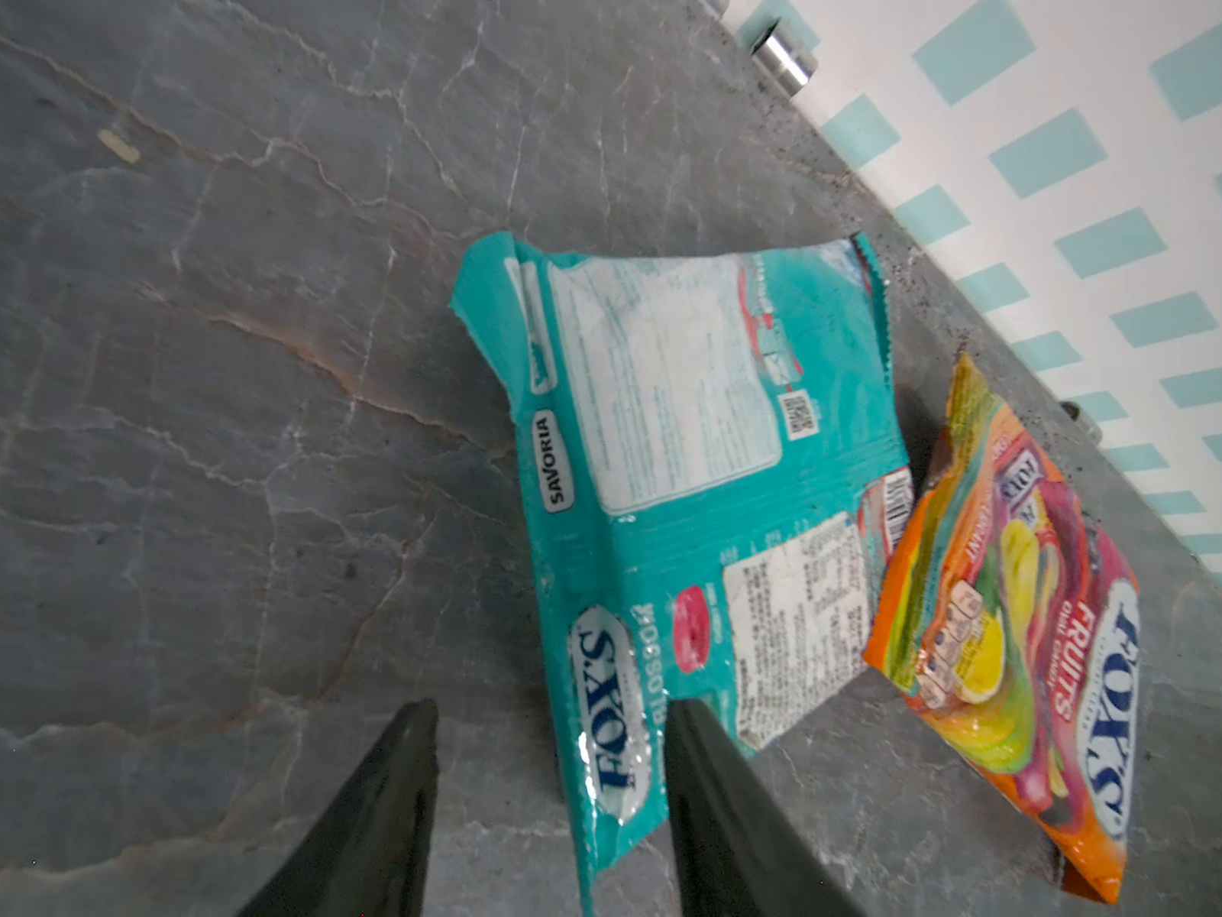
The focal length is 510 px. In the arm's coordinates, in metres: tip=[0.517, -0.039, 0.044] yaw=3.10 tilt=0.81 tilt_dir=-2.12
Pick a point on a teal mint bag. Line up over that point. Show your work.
Teal mint bag: pixel (716, 482)
Spot straight below the gripper: (486, 699)
Gap right in the picture ≈ 0.047 m
Gap up in the picture ≈ 0.047 m
Picture right, in the arm's axes = (cos(yaw), sin(yaw)) = (cos(3.10), sin(3.10)) = (-0.999, 0.042)
Picture up, in the arm's axes = (-sin(yaw), cos(yaw)) = (-0.042, -0.999)
Move = gap right × picture right + gap up × picture up = 0.047 × (-0.999, 0.042) + 0.047 × (-0.042, -0.999) = (-0.049, -0.045) m
New position = tip + move = (0.517, -0.039) + (-0.049, -0.045) = (0.468, -0.084) m
Length of the move = √((-0.049)² + (-0.045)²) = 0.067 m
Lined up before moving (within 0.02 m)? 0.067 ≥ 0.02, so no
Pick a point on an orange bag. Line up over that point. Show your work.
Orange bag: pixel (1006, 632)
Spot straight below the gripper: (486, 699)
Gap right in the picture ≈ 0.176 m
Gap up in the picture ≈ 0.007 m
Picture right, in the arm's axes = (cos(yaw), sin(yaw)) = (cos(3.10), sin(3.10)) = (-0.999, 0.042)
Picture up, in the arm's axes = (-sin(yaw), cos(yaw)) = (-0.042, -0.999)
Move = gap right × picture right + gap up × picture up = 0.176 × (-0.999, 0.042) + 0.007 × (-0.042, -0.999) = (-0.176, 0.000) m
New position = tip + move = (0.517, -0.039) + (-0.176, 0.000) = (0.341, -0.039) m
Length of the move = √((-0.176)² + 0.000²) = 0.176 m
Lined up before moving (within 0.02 m)? 0.176 ≥ 0.02, so no
